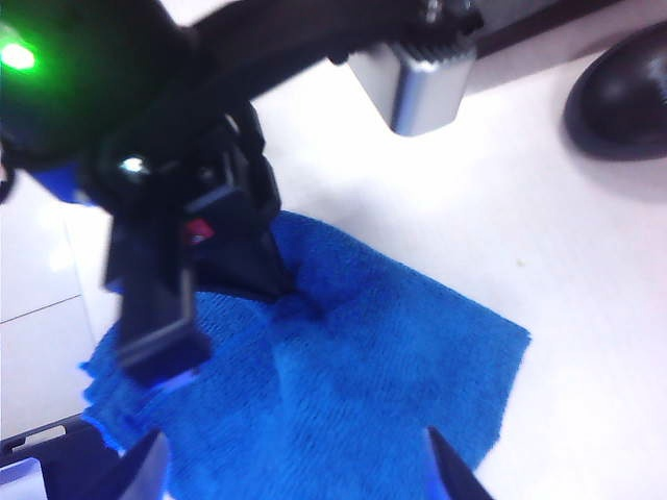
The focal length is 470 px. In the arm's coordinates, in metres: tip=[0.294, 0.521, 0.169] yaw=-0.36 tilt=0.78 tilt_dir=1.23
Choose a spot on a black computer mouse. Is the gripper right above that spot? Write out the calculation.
Black computer mouse: at (624, 95)
Going straight down, the gripper lands at: (324, 395)
Gap right in the image ≈ 0.129 m
Gap up in the image ≈ 0.130 m
Image right, in the arm's axes = (cos(yaw), sin(yaw)) = (cos(-0.36), sin(-0.36)) = (0.936, -0.352)
Image up, in the arm's axes = (-sin(yaw), cos(yaw)) = (0.352, 0.936)
Move = gap right × image right + gap up × image up = 0.129 × (0.936, -0.352) + 0.130 × (0.352, 0.936) = (0.167, 0.076) m
Target = tip + move = (0.294, 0.521) + (0.167, 0.076) = (0.461, 0.597) m
Distance to move = √(0.167² + 0.076²) = 0.183 m
Lined up (within 0.02 m)? 0.183 ≥ 0.02, so no
